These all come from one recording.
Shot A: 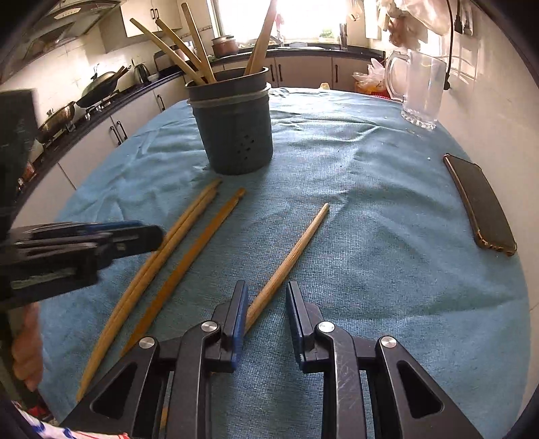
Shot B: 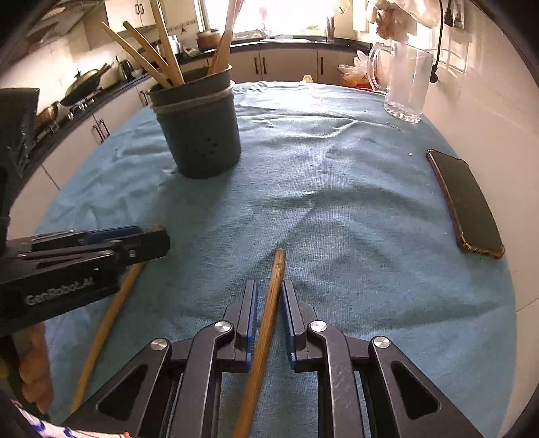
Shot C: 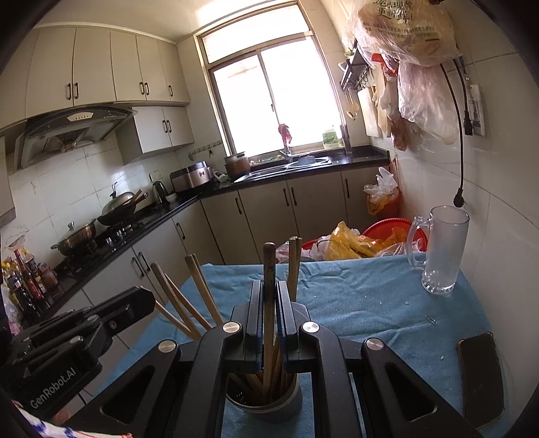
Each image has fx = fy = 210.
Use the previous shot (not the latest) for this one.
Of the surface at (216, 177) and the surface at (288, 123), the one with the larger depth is the surface at (288, 123).
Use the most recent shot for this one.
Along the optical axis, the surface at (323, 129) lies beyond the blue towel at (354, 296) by 1.312 m.
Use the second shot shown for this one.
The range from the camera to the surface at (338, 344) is 0.068 m.
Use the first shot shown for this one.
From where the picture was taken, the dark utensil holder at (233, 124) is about 0.165 m away.
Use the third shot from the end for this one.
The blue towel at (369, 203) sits 0.168 m from the camera.
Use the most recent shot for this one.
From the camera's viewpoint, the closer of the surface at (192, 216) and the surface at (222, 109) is the surface at (192, 216).
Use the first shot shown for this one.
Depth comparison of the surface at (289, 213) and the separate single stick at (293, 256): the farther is the surface at (289, 213).
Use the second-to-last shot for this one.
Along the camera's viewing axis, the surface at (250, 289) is 0.111 m out.
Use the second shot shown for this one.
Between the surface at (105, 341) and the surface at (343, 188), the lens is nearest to the surface at (105, 341).
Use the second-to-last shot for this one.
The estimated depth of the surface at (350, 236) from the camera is 0.148 m.
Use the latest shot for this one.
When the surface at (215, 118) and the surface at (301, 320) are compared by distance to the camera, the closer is the surface at (301, 320).
